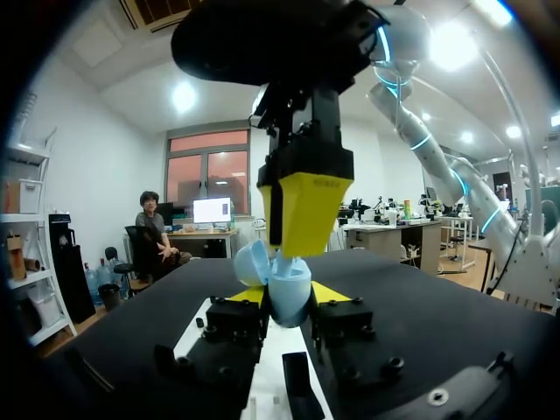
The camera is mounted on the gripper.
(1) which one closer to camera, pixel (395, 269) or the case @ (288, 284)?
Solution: The case @ (288, 284), it seems.
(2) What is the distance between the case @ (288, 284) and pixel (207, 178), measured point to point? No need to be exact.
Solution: About 301cm, straight-line.
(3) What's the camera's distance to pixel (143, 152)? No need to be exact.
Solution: I'd estimate 223cm.
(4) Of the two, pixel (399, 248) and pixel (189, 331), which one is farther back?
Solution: Pixel (399, 248), by depth.
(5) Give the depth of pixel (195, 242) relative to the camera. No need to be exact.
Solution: Estimated at 210cm.
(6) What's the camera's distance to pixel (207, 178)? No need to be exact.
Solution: I'd say 274cm.
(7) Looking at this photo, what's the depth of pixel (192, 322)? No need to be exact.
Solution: The depth is 21cm.
